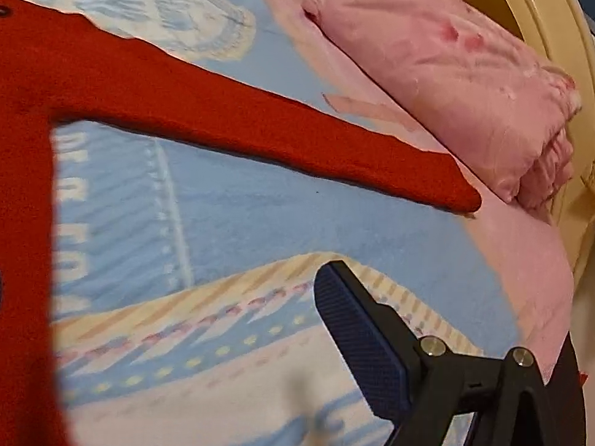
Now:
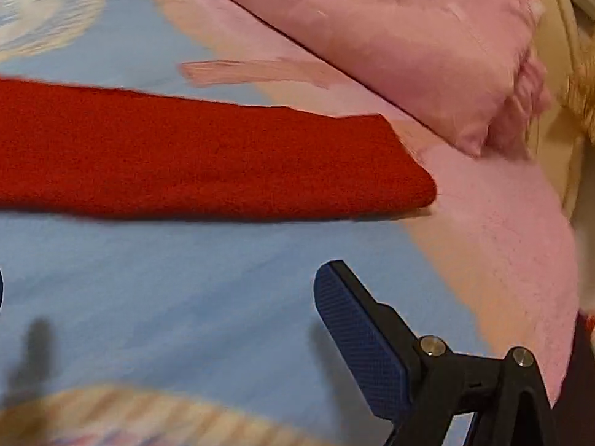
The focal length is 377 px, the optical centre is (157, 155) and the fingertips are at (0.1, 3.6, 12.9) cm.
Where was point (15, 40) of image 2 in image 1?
[200, 45]
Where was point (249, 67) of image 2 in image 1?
[363, 106]
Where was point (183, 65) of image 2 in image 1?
[323, 94]
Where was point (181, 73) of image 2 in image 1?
[324, 100]
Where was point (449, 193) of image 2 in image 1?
[487, 211]
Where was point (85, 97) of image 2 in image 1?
[273, 101]
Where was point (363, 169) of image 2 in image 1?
[439, 181]
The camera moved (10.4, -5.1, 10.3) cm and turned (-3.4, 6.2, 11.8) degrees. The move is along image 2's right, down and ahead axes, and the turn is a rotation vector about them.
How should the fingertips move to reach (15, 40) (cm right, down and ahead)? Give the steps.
Match in image 1: (200, 45)
Lens distortion: too large to triangulate
Depth by eye ≈ 31.5 cm
Right of the camera ≈ -13.0 cm
Down from the camera ≈ -10.5 cm
Offset = (right, down, depth) - fingertips = (-13.0, -10.5, 31.5) - (0.1, 3.6, 12.9) = (-13.1, -14.1, 18.6) cm
If I closed now, would that point be between the fingertips? no
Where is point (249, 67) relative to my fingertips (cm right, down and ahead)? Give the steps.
Match in image 1: (363, 106)
Lens distortion: too large to triangulate
Depth by eye ≈ 32.8 cm
Right of the camera ≈ 8.4 cm
Down from the camera ≈ -8.0 cm
Offset = (right, down, depth) - fingertips = (8.4, -8.0, 32.8) - (0.1, 3.6, 12.9) = (8.3, -11.6, 19.9) cm
If I closed now, would that point be between the fingertips? no
